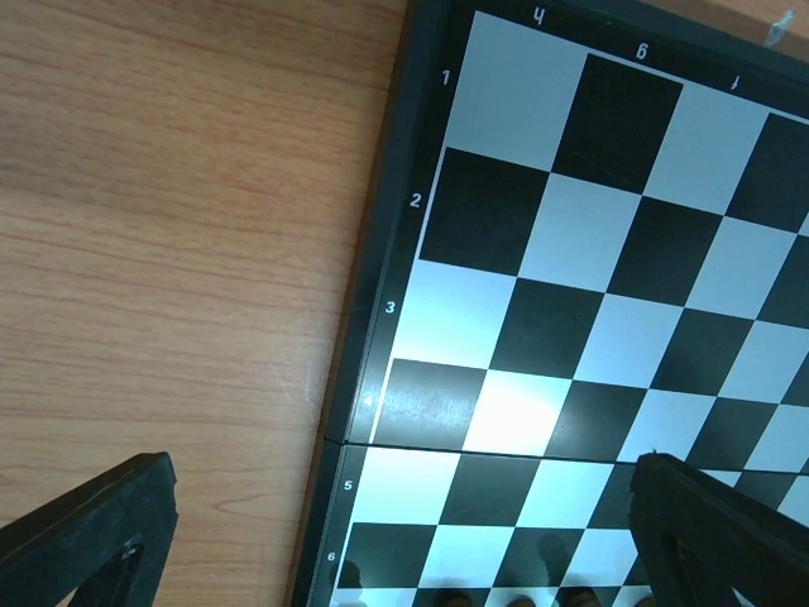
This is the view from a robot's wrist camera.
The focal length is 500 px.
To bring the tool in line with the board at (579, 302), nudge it right.
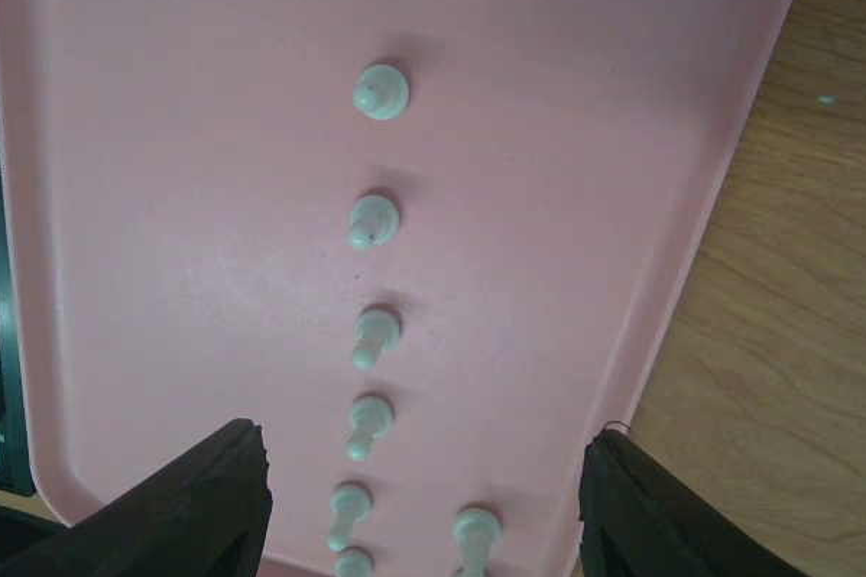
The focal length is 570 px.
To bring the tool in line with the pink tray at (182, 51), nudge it left.
